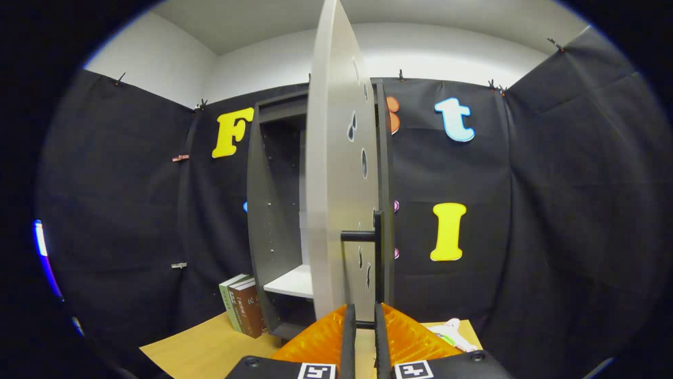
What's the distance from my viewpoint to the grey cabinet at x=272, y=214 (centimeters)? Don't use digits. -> Sixty-eight centimetres.
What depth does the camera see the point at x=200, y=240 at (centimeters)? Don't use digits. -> One hundred four centimetres.
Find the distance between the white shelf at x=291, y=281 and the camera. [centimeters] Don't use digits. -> Sixty-three centimetres.
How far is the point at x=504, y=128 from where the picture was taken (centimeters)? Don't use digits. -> Eighty-seven centimetres.
